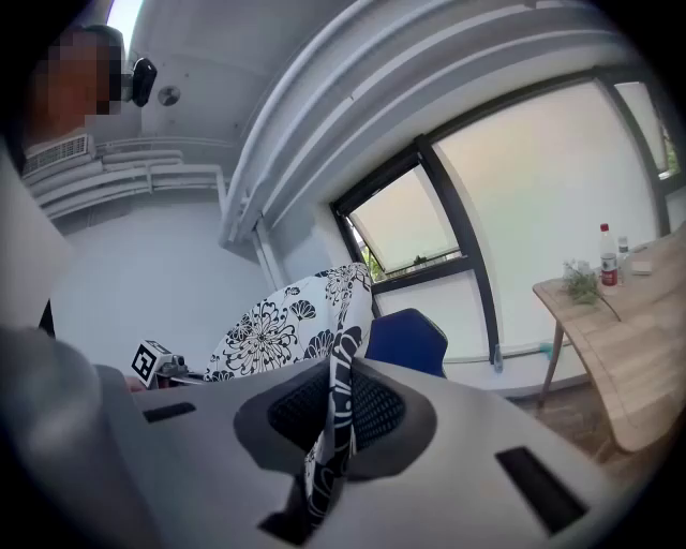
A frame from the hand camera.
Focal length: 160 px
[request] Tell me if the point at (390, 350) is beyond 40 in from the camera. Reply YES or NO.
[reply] NO.
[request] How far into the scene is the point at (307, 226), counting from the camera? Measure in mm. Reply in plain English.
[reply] The range from the camera to the point at (307, 226) is 1152 mm.
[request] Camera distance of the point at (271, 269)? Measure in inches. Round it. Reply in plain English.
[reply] The range from the camera to the point at (271, 269) is 56 in.
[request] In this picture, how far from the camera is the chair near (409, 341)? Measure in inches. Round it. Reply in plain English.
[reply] Seen from the camera, the chair near (409, 341) lies at a depth of 24 in.
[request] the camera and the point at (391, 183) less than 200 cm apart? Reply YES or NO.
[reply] YES.
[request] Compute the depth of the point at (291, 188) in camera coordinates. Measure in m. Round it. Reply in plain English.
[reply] The camera sees the point at (291, 188) at a depth of 1.12 m.
